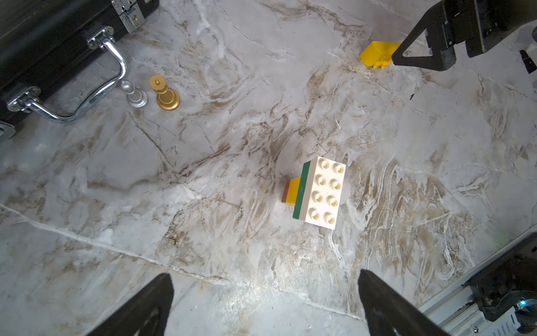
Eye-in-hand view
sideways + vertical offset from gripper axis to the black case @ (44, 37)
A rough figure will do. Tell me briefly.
Roughly 222 mm to the left and 118 mm up.

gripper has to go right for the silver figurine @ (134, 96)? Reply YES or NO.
NO.

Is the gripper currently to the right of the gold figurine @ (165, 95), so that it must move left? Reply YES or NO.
YES.

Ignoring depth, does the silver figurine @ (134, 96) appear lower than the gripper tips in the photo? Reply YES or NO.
NO.

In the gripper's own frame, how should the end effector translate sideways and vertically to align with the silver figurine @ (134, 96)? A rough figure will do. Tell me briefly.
It's 167 mm to the left and 63 mm up.

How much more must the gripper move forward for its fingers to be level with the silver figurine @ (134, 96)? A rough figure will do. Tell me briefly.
Something like 196 mm.

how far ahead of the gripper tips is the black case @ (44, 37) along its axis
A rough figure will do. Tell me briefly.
It's 166 mm.

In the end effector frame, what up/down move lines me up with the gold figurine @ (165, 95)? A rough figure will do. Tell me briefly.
I'd say 64 mm up.

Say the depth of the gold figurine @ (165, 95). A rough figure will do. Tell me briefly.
Roughly 240 mm from the viewpoint.

